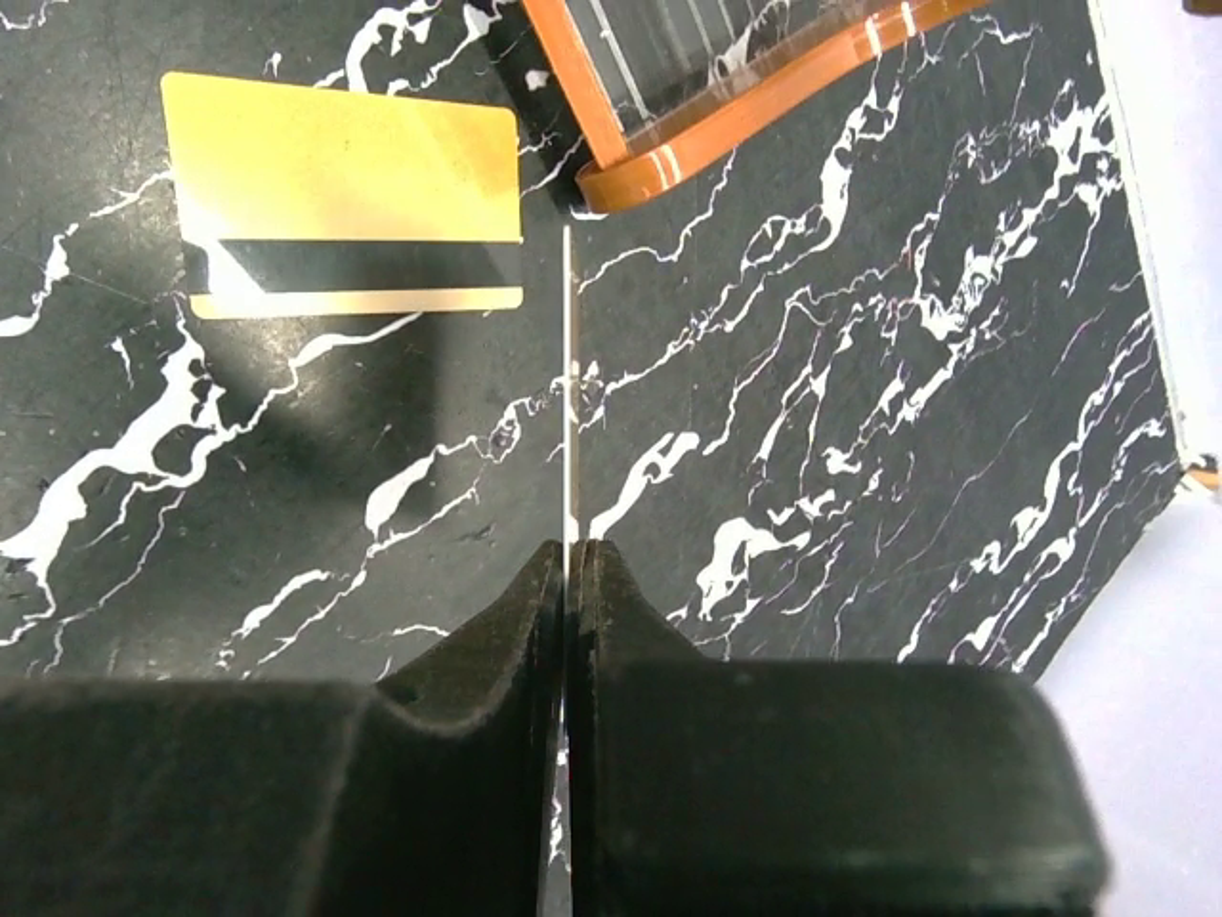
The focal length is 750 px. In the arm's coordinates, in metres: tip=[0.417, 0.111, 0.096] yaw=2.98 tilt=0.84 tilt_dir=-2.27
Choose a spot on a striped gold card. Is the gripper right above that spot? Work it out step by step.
Striped gold card: pixel (329, 201)
Where the gripper would land: (439, 479)
Error right in the image ≈ -0.027 m
Error up in the image ≈ 0.074 m
Image right, in the arm's axes = (cos(yaw), sin(yaw)) = (cos(2.98), sin(2.98)) = (-0.987, 0.161)
Image up, in the arm's axes = (-sin(yaw), cos(yaw)) = (-0.161, -0.987)
Move = error right × image right + error up × image up = -0.027 × (-0.987, 0.161) + 0.074 × (-0.161, -0.987) = (0.015, -0.077) m
Goal = tip + move = (0.417, 0.111) + (0.015, -0.077) = (0.432, 0.034) m
Length of the move = √(0.015² + (-0.077)²) = 0.078 m
Lined up (within 0.02 m)? 0.078 ≥ 0.02, so no
